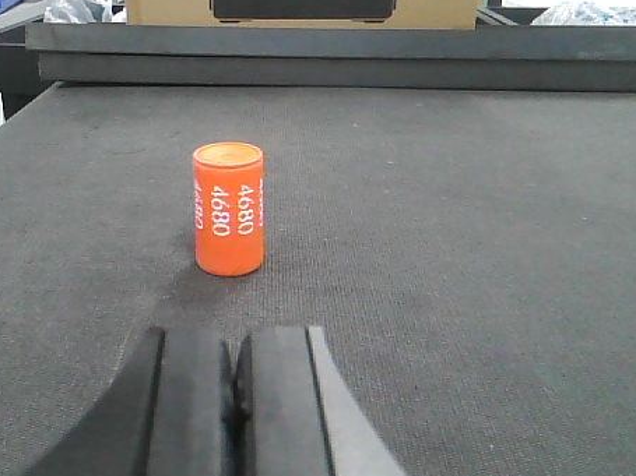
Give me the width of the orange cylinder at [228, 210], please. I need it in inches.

roughly 1.8 inches

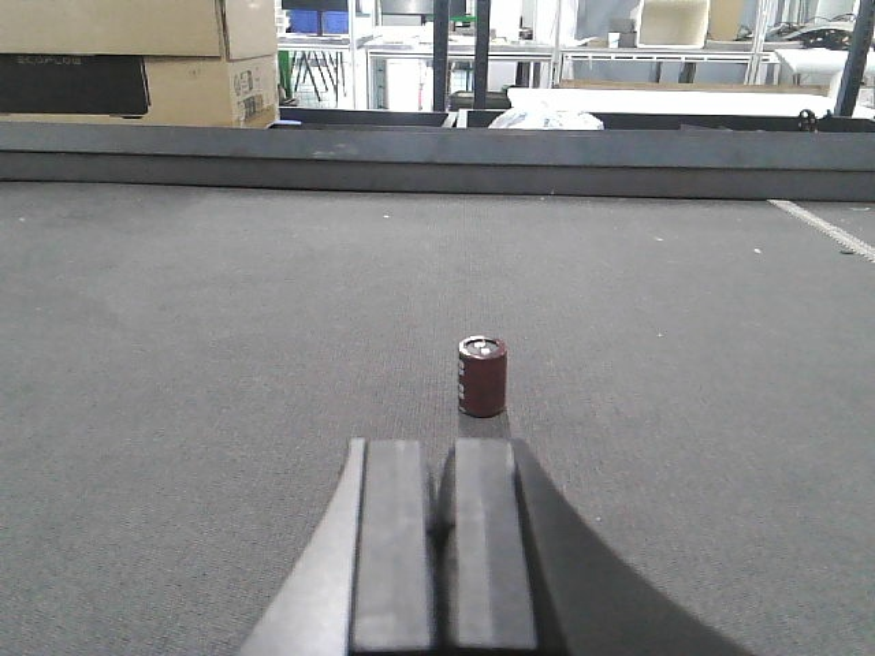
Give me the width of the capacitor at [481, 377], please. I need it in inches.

roughly 1.1 inches

